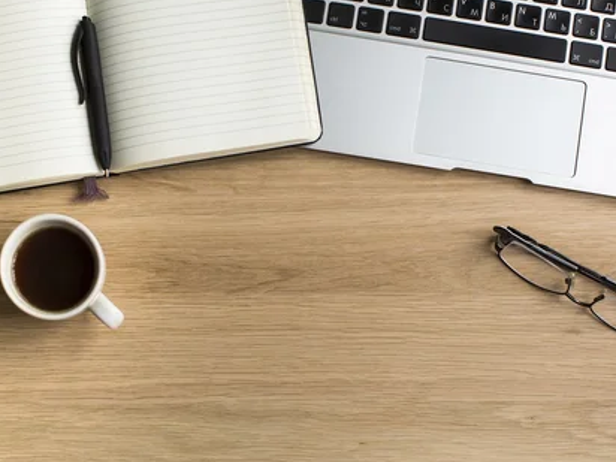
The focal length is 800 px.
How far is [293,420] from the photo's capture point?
0.72 m

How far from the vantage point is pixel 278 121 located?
0.71 meters

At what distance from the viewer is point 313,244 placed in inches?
29.3

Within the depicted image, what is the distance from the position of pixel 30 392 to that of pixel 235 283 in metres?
0.21

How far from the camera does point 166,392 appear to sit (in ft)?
2.35

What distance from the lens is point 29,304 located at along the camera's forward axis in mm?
681

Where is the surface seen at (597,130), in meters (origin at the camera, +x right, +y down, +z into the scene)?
(0.27, -0.09, 0.75)

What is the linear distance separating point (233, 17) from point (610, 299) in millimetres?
436

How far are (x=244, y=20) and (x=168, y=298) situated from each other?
0.26m

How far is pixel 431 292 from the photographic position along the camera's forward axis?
74 cm

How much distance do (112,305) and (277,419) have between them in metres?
0.18

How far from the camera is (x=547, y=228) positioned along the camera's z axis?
0.76m

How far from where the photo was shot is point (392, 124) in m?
0.75

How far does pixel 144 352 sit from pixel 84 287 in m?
0.08

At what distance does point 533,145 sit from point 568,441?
28 cm

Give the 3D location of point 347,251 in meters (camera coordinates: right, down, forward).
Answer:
(0.04, 0.02, 0.74)

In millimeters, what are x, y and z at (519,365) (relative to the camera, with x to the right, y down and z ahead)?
(196, 125, 737)

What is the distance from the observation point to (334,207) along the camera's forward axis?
75 cm
